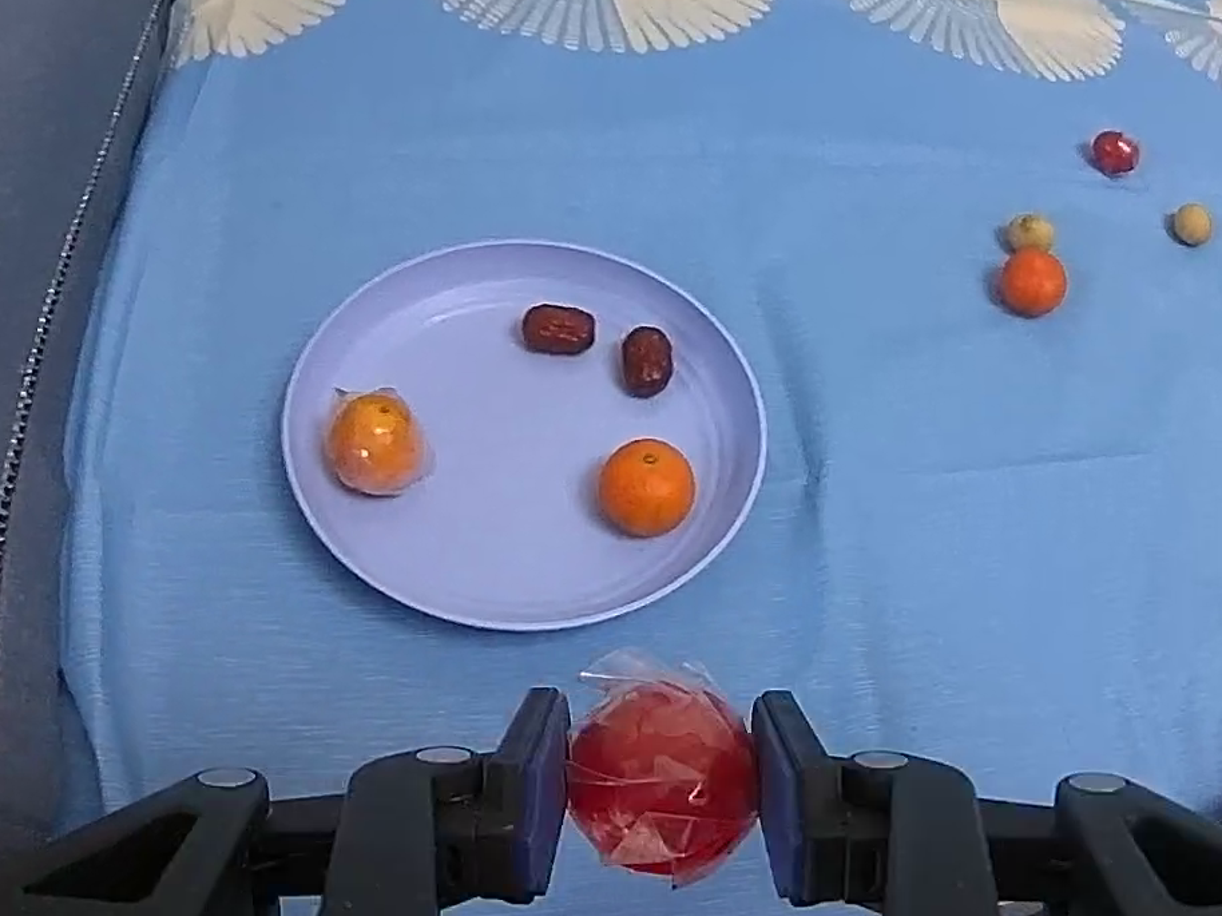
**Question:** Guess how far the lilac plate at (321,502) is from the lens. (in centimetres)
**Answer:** 38.2 cm.

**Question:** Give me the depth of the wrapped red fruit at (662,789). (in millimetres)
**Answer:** 132 mm.

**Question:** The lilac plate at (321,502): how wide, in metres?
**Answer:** 0.204 m.

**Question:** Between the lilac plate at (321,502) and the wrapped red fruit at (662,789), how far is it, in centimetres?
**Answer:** 28.7 cm.

